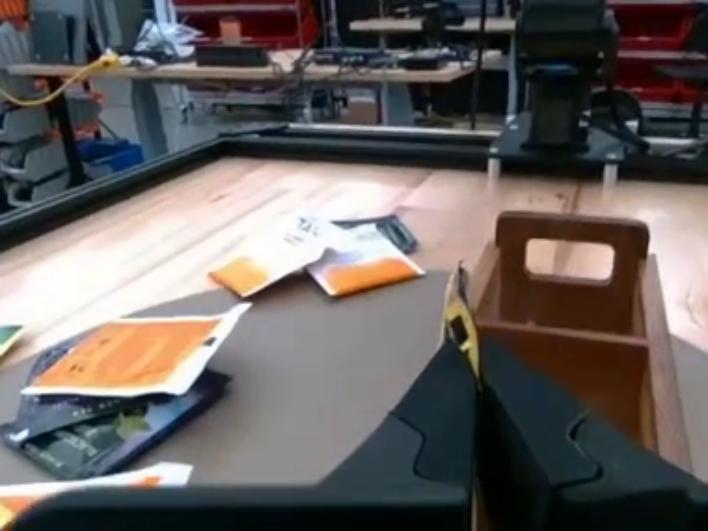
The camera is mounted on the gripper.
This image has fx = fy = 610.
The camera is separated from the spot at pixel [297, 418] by 25.7 centimeters.
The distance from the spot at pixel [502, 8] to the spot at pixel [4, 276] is 388.6 centimeters.
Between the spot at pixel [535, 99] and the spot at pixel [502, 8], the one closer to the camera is the spot at pixel [535, 99].
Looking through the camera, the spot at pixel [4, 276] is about 42.6 centimeters away.
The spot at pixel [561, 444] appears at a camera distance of 6.5 centimeters.
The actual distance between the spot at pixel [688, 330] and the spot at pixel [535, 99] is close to 31.3 centimeters.
